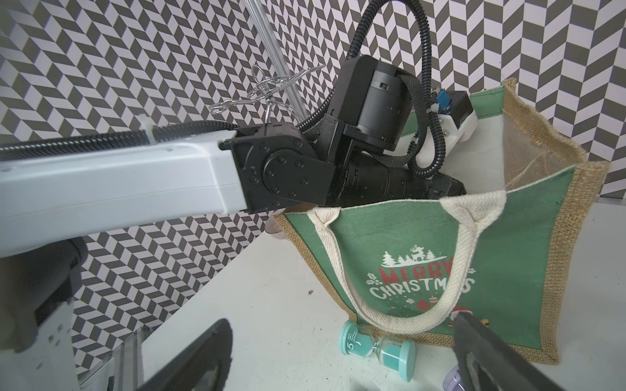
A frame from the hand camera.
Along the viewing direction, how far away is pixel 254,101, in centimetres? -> 66.9 cm
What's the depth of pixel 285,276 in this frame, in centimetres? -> 51.9 cm
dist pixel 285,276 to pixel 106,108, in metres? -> 0.526 m
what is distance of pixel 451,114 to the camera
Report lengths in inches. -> 9.1 in
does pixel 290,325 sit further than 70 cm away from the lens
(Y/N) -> N
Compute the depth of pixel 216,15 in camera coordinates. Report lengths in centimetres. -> 55.8 cm
